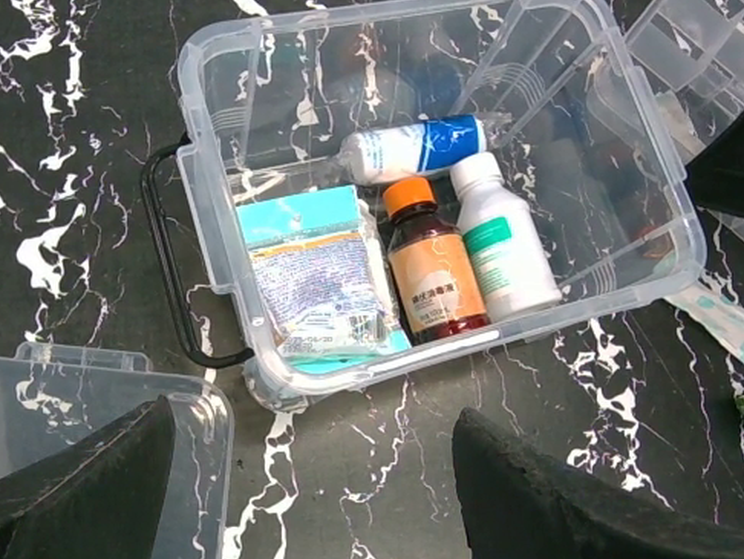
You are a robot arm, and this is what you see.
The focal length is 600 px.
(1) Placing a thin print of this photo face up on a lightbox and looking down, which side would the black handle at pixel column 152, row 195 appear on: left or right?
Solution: Left
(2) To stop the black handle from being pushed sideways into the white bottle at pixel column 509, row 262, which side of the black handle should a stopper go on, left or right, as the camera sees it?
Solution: Right
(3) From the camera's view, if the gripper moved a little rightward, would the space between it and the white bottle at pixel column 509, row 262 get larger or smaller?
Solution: Smaller
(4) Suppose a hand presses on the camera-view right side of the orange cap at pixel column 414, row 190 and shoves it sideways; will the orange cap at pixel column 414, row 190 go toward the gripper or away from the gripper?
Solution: Toward the gripper
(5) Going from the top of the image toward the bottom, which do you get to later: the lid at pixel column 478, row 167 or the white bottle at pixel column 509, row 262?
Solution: The white bottle
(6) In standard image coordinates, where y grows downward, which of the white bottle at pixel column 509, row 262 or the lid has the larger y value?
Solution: The white bottle
